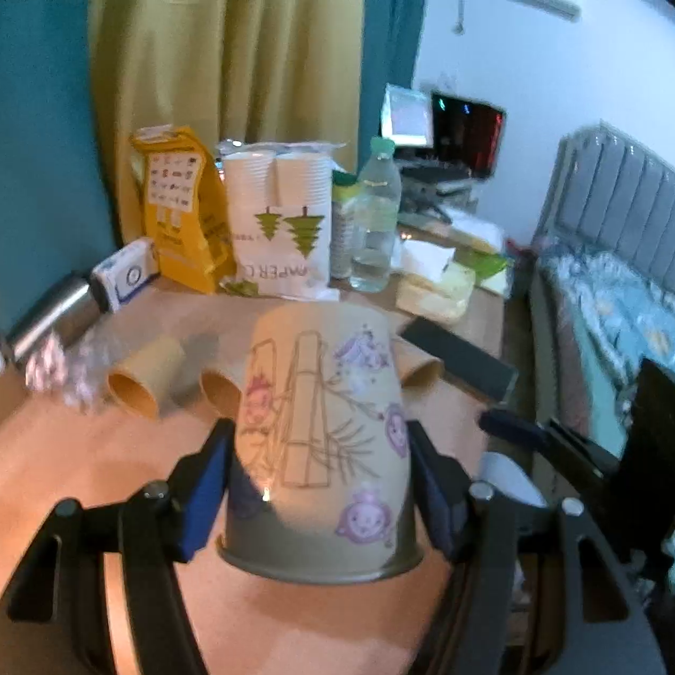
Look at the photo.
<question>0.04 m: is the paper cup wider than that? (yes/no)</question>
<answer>yes</answer>
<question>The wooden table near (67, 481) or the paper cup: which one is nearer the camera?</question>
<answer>The paper cup sits closer.</answer>
